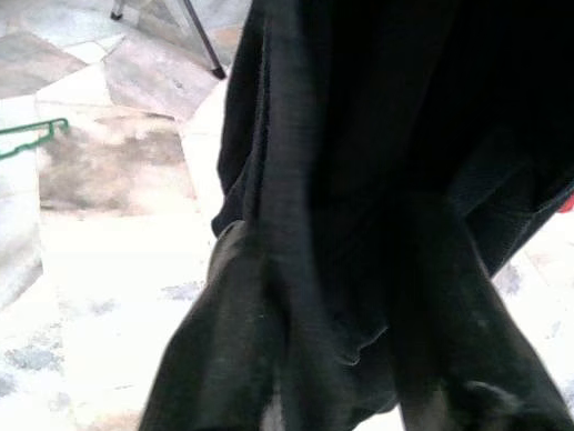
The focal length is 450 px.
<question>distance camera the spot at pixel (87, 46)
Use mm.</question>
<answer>1170</answer>
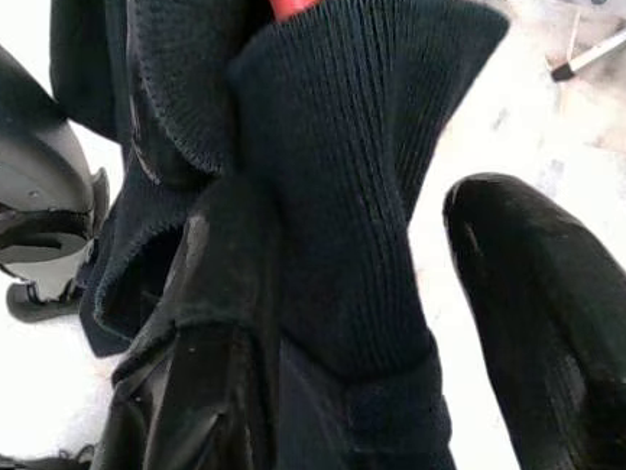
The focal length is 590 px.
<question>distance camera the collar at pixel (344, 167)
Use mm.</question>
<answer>82</answer>
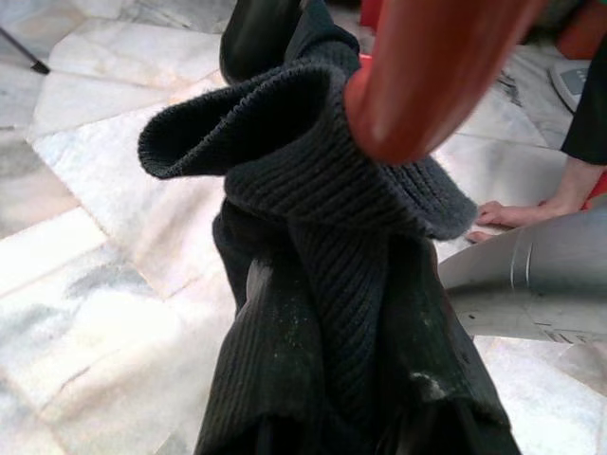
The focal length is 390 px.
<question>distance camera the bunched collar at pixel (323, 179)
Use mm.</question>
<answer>62</answer>
